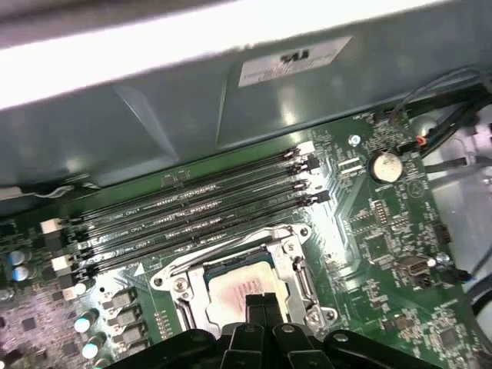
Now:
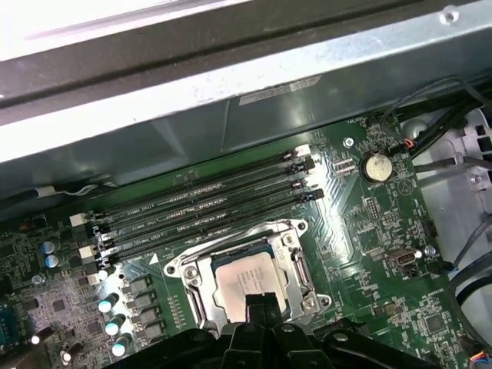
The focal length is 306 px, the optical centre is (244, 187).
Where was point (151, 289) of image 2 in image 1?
[135, 304]
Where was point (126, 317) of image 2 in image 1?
[107, 336]
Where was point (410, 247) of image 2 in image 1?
[422, 254]
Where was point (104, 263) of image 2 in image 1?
[81, 275]
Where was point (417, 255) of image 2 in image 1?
[430, 263]
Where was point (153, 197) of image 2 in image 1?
[138, 200]
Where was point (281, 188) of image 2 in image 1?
[282, 190]
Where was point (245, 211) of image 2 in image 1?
[242, 216]
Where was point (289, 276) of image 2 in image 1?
[291, 288]
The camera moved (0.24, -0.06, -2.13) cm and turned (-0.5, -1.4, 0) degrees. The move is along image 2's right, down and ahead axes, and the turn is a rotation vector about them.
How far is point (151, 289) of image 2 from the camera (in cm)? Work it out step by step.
Match in image 1: (135, 304)
Lens distortion: small
With the camera's turn undone = (135, 304) rotated by (0.5, 1.4, 0) degrees = (144, 300)
Disparity in y = 300 − 289 = 11 px
Pixels from centre = 300 − 187 = 113 px
Depth = (focal length × move down − pixels from centre × move ahead) / disparity = (306 × (-0.06) − 113 × (-2.13)) / 11 = (-18.36 − (-240.69)) / 11 = 222.33 / 11 = 20.2 cm
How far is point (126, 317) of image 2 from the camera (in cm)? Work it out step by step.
Match in image 1: (107, 336)
Lens distortion: small
With the camera's turn undone = (107, 336) rotated by (0.5, 1.4, 0) degrees = (116, 331)
Disparity in y = 331 − 317 = 14 px
Pixels from centre = 331 − 187 = 144 px
Depth = (focal length × move down − pixels from centre × move ahead) / disparity = (306 × (-0.06) − 144 × (-2.13)) / 14 = (-18.36 − (-306.72)) / 14 = 288.36 / 14 = 20.6 cm
